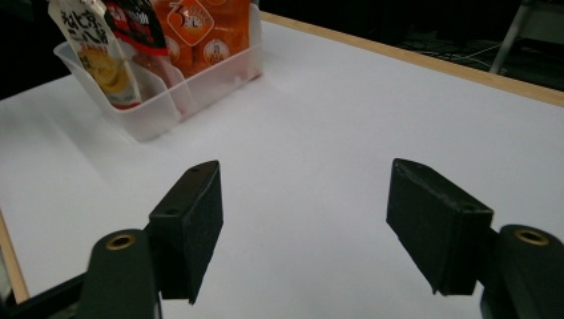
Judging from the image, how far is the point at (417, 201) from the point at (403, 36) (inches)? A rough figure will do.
88
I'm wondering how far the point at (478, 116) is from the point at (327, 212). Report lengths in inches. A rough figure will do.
9
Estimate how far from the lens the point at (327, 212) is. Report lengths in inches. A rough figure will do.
10
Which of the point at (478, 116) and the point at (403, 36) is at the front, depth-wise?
point at (478, 116)
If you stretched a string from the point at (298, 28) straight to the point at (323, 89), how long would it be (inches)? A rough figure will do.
11
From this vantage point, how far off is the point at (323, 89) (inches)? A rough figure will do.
16
